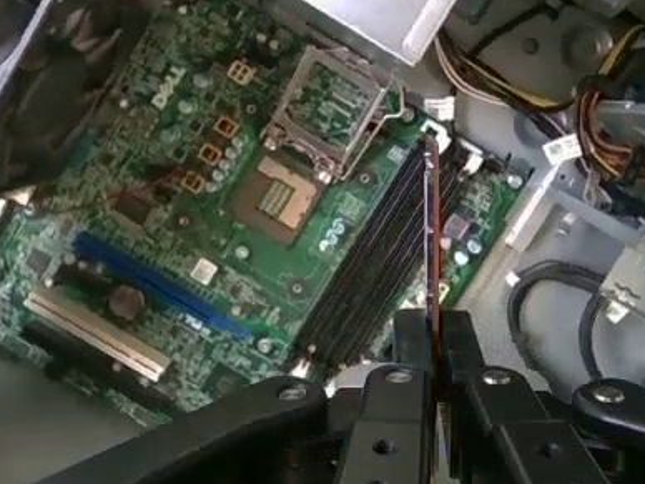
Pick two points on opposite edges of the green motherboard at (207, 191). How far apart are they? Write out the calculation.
Actual span: about 24.2 cm
Opposite edges: (86, 392), (301, 37)
Apparent span = sqrt((301 - 86)^2 + (392 - 37)^2) = 415 px
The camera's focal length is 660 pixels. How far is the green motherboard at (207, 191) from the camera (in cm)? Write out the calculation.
Depth = focal length * actual span / apparent span = 660 * 24.2 / 415 = 38.5 cm
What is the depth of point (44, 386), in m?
0.374
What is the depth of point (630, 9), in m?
0.357
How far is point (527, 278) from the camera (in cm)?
38.8
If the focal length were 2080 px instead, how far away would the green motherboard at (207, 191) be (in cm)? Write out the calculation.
Depth = focal length * actual span / apparent span = 2080 * 24.2 / 415 = 121.3 cm
